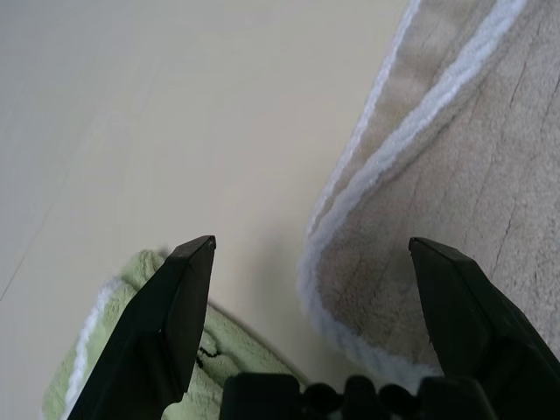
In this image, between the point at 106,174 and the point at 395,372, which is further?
the point at 106,174

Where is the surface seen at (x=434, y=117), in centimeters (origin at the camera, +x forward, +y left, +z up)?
(16.7, -7.6, 4.8)

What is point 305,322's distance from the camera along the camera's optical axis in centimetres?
18.3

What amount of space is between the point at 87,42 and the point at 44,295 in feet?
0.875

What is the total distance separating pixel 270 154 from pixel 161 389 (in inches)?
6.29

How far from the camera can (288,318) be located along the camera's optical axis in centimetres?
18.8

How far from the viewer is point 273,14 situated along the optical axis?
244mm

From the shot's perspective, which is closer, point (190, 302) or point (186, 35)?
point (190, 302)

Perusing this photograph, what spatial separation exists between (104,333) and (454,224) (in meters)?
0.186

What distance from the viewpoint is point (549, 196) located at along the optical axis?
14.3 centimetres

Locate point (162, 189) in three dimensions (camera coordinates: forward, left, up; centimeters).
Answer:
(25.8, 8.7, 2.0)

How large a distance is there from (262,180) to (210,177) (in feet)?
0.142

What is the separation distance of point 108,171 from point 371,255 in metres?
0.237

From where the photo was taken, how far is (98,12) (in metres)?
0.373

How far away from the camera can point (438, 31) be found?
0.182 m

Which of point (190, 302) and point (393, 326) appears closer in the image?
point (190, 302)

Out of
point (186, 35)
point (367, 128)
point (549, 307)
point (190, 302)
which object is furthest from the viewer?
point (186, 35)

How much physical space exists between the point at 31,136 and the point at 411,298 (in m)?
0.423

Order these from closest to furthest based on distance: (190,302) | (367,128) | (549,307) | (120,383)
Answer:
(120,383) → (190,302) → (549,307) → (367,128)

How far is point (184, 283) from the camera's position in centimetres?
9.0

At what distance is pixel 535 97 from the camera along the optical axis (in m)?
0.152

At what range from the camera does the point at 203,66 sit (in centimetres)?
26.8

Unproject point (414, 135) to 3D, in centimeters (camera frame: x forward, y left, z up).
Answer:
(16.8, -6.6, 4.0)
